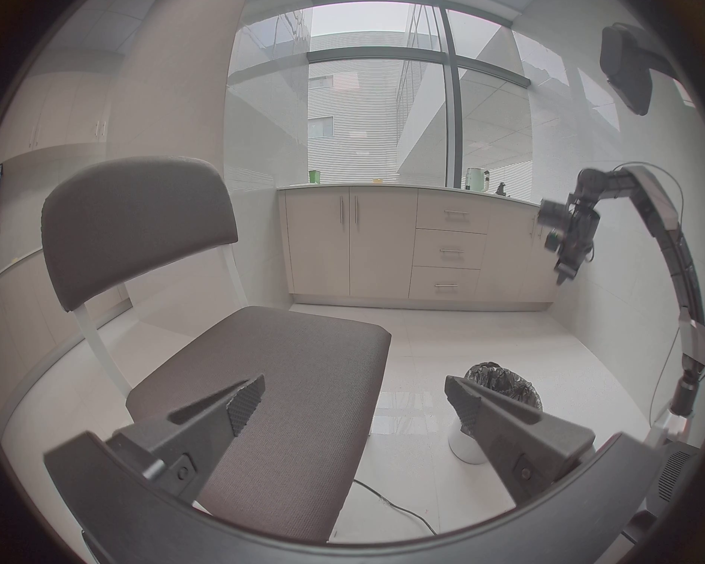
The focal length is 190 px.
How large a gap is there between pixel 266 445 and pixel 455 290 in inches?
48.93

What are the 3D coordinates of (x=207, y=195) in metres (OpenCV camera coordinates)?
(-0.298, -0.178, 0.317)

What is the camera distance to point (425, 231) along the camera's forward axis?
102.7cm

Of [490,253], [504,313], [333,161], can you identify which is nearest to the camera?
[490,253]

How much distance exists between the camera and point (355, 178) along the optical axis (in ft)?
4.797

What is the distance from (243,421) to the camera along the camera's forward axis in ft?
0.229

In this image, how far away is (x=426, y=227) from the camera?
3.341ft

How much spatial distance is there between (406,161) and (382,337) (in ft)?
4.924

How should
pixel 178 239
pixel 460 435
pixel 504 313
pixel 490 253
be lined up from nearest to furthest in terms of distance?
pixel 178 239 < pixel 460 435 < pixel 490 253 < pixel 504 313

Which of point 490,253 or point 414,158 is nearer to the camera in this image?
point 490,253

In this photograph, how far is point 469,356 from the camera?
2.813 ft

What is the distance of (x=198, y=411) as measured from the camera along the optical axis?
0.050m

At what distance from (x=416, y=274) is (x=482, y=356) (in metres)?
0.589

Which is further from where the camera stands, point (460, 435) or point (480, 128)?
point (480, 128)

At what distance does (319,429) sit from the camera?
0.186 metres

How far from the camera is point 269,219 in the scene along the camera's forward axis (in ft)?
3.119

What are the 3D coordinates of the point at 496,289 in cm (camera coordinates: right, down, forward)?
(96.0, 4.8, 110.6)

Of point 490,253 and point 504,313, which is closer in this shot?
point 490,253

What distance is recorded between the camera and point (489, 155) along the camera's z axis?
1.176 metres

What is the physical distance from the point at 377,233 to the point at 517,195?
53.26 inches

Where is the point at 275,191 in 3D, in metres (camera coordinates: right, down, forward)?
(-0.426, -0.500, 0.962)

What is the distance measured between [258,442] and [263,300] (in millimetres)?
863

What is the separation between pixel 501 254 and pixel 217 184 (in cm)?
139.5
